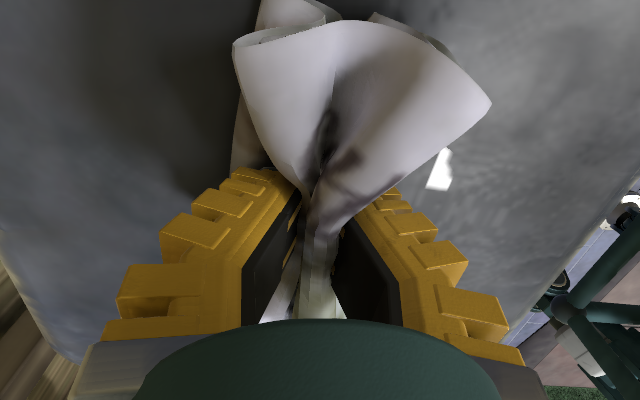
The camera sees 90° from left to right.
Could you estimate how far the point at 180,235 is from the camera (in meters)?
0.078

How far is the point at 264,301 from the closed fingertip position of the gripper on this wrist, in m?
0.033

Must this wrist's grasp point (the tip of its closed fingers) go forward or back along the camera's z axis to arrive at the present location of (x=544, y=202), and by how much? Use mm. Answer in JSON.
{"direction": "forward", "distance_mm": 21}

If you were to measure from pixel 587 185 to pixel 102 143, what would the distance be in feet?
0.628

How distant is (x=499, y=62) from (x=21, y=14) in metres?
0.146

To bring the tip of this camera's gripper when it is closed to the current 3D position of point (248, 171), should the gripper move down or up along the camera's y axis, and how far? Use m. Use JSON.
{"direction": "up", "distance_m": 0.018}

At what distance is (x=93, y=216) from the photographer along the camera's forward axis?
135 mm

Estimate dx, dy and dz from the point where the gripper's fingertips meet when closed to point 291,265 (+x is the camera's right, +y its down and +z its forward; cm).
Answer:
(-0.8, 1.6, 0.6)

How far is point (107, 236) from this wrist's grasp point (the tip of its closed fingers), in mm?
94

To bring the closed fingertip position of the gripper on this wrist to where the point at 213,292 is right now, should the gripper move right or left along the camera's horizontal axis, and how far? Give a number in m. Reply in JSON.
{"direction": "left", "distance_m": 0.019}

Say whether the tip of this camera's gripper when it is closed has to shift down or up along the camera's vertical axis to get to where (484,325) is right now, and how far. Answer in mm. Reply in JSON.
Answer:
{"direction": "down", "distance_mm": 19}

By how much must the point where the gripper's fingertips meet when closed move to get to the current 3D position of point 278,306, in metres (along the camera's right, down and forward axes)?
(-0.014, 0.034, 0.011)

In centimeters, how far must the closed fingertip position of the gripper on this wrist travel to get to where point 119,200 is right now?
8.0

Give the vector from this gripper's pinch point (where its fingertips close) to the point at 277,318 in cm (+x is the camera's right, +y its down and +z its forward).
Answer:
(-1.5, 4.0, 1.6)

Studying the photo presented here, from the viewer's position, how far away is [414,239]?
0.303 feet

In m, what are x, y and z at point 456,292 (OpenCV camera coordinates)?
(0.032, 0.022, 0.077)

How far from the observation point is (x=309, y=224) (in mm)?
96

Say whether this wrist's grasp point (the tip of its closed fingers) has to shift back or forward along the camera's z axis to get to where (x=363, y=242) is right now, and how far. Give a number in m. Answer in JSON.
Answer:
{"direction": "back", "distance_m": 0.027}

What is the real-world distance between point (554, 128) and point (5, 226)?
224 mm

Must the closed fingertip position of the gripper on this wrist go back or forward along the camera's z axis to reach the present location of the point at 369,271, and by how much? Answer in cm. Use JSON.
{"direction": "back", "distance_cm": 3.0}
